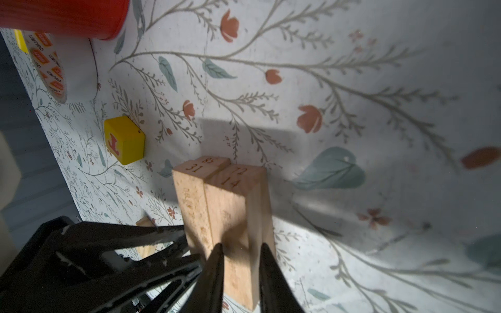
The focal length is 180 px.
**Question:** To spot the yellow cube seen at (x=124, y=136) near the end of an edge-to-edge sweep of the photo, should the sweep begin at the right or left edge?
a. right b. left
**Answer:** a

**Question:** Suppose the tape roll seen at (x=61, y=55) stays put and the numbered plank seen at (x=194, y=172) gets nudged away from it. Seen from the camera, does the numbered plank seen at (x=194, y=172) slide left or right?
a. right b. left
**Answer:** a

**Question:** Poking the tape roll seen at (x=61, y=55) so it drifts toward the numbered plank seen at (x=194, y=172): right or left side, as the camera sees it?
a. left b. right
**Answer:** a

